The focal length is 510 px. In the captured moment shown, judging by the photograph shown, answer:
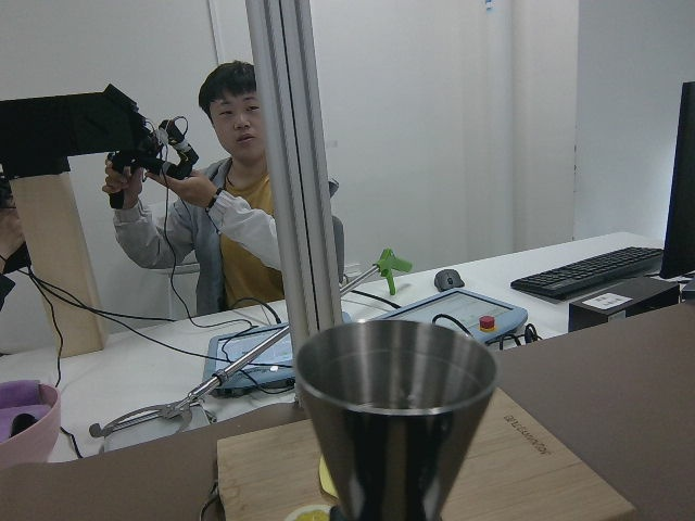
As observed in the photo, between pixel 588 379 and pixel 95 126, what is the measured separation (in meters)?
0.999

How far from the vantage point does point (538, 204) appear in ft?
7.969

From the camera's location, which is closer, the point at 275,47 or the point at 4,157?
the point at 275,47

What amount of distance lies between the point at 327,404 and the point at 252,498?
38.4 centimetres

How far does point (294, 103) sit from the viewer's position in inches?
20.94

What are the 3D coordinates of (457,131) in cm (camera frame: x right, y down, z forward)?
(59.2, -71.1, 272.9)

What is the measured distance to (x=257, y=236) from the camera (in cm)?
119.9

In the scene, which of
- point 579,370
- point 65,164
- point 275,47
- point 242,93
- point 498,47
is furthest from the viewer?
point 498,47

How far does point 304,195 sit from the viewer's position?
0.556m

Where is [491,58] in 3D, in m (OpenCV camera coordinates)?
(0.692, -0.992, 2.437)

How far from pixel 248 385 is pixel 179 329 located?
0.433 meters

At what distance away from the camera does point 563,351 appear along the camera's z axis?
0.703 m

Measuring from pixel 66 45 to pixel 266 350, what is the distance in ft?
6.164

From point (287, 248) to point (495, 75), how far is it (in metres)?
2.221

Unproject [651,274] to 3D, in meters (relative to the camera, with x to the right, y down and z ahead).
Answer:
(0.746, 0.026, 1.242)

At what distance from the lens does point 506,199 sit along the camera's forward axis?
102.46 inches

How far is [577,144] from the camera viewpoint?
2170mm

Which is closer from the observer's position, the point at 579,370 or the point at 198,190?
the point at 579,370

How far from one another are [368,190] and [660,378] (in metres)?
2.133

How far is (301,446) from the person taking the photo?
52.6 centimetres

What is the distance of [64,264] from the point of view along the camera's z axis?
1.072 metres

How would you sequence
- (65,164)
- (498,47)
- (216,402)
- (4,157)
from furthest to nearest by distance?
1. (498,47)
2. (65,164)
3. (4,157)
4. (216,402)

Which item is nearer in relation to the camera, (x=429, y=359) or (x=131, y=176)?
(x=429, y=359)
